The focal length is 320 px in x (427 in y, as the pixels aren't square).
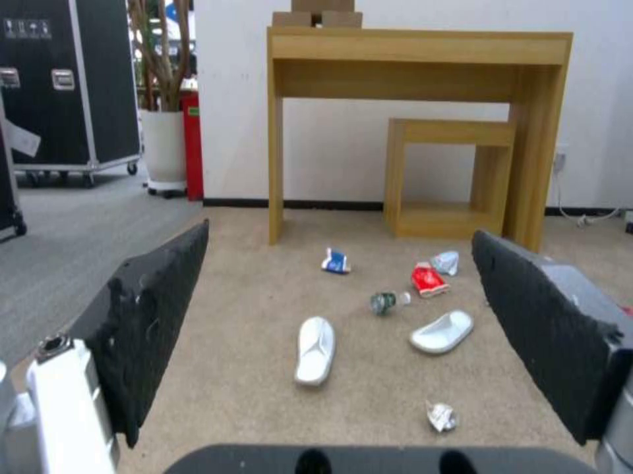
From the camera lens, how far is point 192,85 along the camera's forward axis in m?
2.393

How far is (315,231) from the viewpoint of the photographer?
182.0cm

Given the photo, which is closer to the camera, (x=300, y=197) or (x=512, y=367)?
(x=512, y=367)

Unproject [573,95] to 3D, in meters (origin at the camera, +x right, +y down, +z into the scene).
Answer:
(1.658, -0.686, 2.042)

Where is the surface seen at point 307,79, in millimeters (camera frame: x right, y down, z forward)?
(-43, -651, 1758)

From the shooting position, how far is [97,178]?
9.784ft

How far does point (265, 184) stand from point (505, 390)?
1.692 meters

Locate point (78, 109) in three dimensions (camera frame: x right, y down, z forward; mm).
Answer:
(-1782, -724, 2388)

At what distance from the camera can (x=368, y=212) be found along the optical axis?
2154 mm

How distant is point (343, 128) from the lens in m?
2.121

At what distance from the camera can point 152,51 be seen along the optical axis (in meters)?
2.252

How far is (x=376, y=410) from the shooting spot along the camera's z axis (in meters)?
0.755

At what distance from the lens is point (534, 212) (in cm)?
157.7

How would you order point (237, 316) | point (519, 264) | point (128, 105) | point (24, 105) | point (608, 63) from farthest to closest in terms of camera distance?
point (128, 105) → point (24, 105) → point (608, 63) → point (237, 316) → point (519, 264)

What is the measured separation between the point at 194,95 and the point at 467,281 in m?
1.947

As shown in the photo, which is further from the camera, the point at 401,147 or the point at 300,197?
the point at 300,197

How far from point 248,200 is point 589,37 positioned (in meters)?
2.289

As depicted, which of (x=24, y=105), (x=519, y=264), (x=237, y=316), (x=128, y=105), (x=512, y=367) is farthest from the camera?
(x=128, y=105)

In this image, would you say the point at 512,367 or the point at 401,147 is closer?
the point at 512,367

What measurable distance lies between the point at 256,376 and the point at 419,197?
1657 mm

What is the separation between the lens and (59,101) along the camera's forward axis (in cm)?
237.2

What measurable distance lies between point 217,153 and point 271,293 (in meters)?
1.201

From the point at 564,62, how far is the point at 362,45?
35.58 inches
